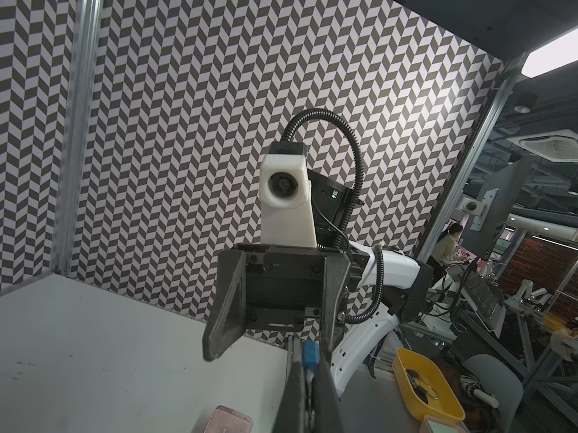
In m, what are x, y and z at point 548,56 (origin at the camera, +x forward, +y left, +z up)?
(0.507, -0.545, 0.318)

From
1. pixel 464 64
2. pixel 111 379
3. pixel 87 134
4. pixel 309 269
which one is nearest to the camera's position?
pixel 309 269

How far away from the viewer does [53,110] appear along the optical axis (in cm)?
62.3

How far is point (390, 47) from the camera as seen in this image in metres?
0.64

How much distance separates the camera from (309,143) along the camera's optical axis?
0.69 meters

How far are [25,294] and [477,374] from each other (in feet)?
5.21

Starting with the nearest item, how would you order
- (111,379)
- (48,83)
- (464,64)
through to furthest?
(111,379)
(48,83)
(464,64)

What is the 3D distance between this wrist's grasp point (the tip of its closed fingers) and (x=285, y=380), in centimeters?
63.1

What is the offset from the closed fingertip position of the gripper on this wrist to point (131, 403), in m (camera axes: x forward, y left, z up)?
(0.362, 0.304, -0.275)

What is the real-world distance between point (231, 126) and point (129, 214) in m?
0.39

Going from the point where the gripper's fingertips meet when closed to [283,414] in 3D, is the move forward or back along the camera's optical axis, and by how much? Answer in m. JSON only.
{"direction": "back", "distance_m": 0.028}

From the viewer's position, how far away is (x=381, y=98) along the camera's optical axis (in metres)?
0.66

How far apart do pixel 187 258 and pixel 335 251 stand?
65.6cm

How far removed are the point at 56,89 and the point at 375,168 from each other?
31.33 inches

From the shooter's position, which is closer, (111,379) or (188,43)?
(111,379)

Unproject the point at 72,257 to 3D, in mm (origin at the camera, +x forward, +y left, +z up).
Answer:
(753, 641, -120)

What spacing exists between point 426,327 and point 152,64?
146.2cm

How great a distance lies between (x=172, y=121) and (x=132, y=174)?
7.12 inches

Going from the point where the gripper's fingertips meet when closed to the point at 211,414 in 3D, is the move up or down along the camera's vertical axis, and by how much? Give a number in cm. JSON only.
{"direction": "down", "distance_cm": 32.3}

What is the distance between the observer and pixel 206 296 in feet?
2.55

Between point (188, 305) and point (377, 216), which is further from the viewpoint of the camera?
point (188, 305)

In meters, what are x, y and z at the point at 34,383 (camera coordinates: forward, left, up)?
(0.437, 0.452, -0.278)

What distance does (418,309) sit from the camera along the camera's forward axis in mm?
478

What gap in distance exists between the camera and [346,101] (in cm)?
66.6

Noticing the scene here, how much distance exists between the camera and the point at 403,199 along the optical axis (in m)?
0.71

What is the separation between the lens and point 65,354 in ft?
1.64

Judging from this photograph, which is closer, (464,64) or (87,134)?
(464,64)
